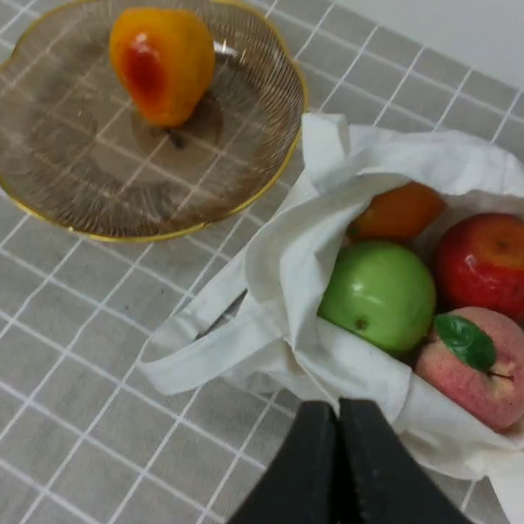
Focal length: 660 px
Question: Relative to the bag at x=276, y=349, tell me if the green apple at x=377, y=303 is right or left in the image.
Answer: right

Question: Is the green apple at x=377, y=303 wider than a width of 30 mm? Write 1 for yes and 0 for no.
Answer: 1

